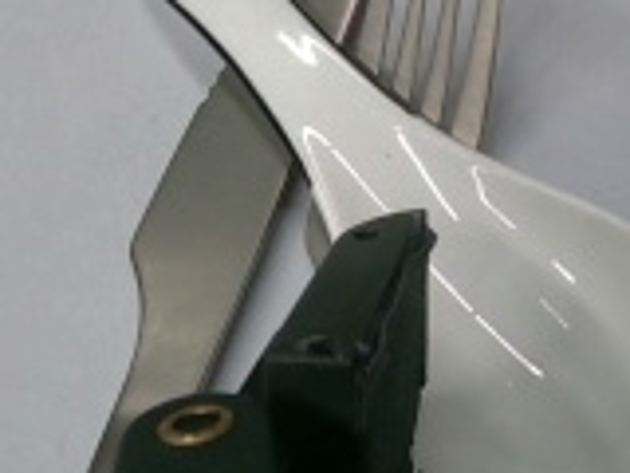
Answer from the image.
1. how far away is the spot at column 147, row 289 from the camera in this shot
13.9cm.
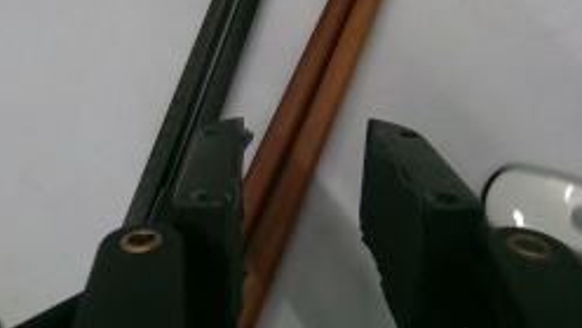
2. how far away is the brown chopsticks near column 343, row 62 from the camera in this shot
13.5cm.
